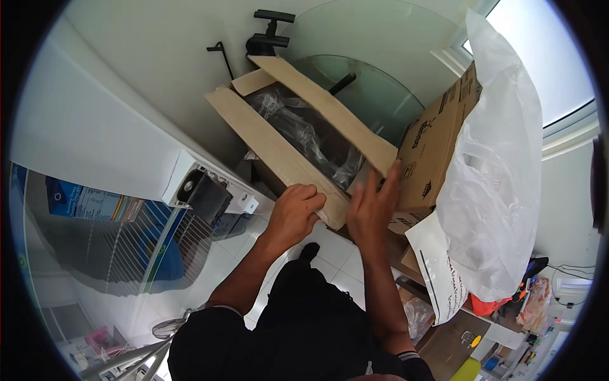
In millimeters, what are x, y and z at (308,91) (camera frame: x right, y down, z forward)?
(1, -221, 432)

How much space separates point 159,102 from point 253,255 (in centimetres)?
68.8

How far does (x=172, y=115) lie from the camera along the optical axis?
2.079 feet

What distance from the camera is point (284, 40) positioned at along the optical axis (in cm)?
57.9

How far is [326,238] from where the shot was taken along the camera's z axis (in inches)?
54.29

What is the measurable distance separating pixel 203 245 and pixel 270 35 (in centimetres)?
74.6

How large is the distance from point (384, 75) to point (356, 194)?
48.0 centimetres

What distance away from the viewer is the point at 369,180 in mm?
390

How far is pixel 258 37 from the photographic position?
562mm

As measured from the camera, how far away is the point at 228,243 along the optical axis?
1213 mm

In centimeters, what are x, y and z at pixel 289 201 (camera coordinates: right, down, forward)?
(-3.4, 3.2, 36.7)

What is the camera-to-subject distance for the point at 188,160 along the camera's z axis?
0.391 ft

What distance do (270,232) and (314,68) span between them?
68.6 cm

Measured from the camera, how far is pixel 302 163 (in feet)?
1.48

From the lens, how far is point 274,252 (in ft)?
1.19

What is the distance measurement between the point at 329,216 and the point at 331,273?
3.770ft

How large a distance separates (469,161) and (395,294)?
0.32m

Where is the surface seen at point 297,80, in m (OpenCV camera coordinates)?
(-0.027, -0.269, 0.456)
